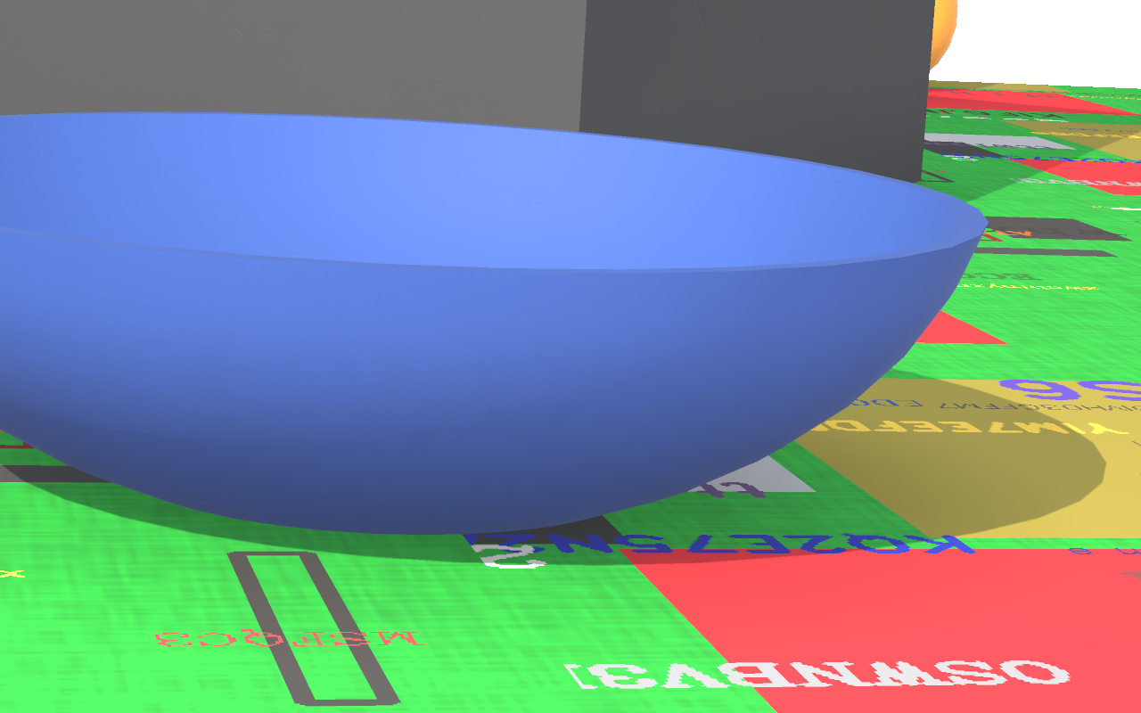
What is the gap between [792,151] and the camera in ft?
2.531

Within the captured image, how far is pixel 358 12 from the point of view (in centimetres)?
63.6

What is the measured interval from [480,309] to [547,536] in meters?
0.066

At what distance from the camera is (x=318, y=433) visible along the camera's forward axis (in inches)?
15.06

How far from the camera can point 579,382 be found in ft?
1.244

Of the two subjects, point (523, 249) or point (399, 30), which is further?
point (399, 30)

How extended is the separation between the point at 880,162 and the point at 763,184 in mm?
349

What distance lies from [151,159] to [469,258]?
0.059 metres

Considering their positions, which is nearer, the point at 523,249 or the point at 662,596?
the point at 662,596

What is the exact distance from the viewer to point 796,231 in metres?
0.504

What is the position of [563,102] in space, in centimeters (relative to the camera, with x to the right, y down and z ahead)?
(-0.1, -5.3, 62.2)

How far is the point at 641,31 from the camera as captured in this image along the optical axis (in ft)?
2.134

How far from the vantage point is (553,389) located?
0.379 meters

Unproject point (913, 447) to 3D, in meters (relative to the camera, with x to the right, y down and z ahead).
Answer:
(0.058, 0.016, 0.504)

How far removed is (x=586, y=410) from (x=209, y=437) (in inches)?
1.95

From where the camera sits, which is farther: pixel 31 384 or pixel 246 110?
pixel 246 110

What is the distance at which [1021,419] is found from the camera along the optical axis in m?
0.535
